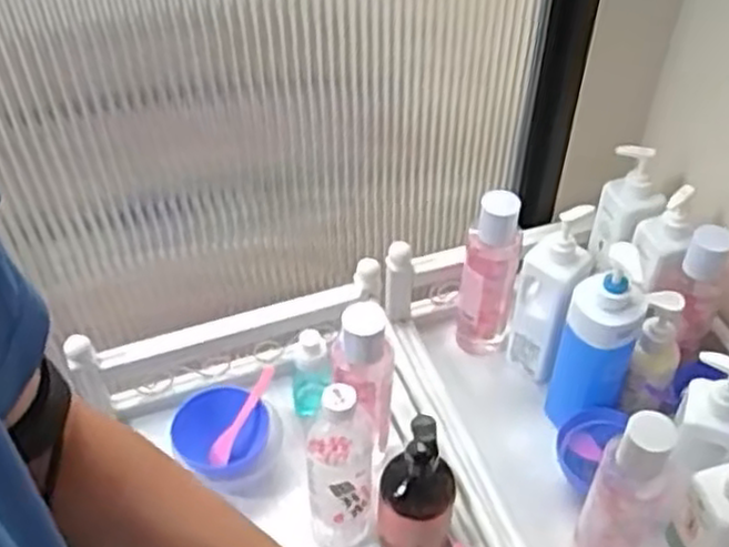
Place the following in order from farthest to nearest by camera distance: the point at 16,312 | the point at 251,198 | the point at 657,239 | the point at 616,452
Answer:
the point at 251,198 → the point at 657,239 → the point at 616,452 → the point at 16,312

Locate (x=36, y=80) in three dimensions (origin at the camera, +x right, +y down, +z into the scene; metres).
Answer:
(-0.699, -0.410, 1.812)

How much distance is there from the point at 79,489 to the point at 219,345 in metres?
0.49

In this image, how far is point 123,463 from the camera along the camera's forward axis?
1.452 ft

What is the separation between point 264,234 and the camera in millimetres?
1667

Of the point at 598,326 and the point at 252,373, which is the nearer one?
the point at 598,326

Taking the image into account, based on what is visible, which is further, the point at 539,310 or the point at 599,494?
the point at 539,310

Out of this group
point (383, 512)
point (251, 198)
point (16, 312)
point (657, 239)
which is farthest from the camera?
point (251, 198)

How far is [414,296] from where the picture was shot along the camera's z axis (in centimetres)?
101.3

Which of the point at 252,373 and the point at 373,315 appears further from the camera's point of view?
the point at 252,373

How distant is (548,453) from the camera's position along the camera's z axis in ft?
2.92

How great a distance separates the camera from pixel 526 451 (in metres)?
0.90

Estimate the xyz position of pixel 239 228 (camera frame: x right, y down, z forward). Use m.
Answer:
(-0.253, -0.091, 1.689)

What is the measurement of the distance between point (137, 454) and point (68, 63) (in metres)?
1.59

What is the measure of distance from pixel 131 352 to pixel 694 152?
65.2cm

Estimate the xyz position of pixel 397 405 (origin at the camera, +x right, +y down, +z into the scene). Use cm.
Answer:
(3.9, 15.3, 94.6)

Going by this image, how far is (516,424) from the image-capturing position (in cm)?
92.2

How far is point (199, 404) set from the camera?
893 millimetres

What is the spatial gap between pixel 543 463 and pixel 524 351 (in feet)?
0.44

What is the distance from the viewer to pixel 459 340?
99.0 centimetres

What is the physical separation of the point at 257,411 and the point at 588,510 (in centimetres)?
35.4

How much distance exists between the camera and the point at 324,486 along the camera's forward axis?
735 mm

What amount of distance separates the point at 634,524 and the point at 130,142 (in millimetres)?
1431
